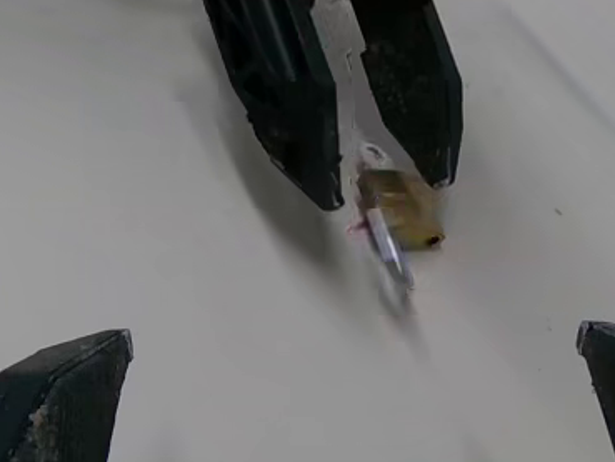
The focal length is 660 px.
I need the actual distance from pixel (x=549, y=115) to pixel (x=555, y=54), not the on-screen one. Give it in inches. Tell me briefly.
approx 1.7 inches
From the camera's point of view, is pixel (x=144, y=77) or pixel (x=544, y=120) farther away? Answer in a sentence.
Pixel (x=544, y=120) is further.
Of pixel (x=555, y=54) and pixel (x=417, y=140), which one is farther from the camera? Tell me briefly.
pixel (x=555, y=54)
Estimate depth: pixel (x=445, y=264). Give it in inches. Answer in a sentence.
The camera is 8.4 inches from pixel (x=445, y=264).
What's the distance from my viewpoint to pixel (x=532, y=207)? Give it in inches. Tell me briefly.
Roughly 9.2 inches from the viewpoint.
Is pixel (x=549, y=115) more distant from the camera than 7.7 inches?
Yes.
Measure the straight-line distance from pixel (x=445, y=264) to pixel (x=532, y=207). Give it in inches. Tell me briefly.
Estimated: 1.8 inches.
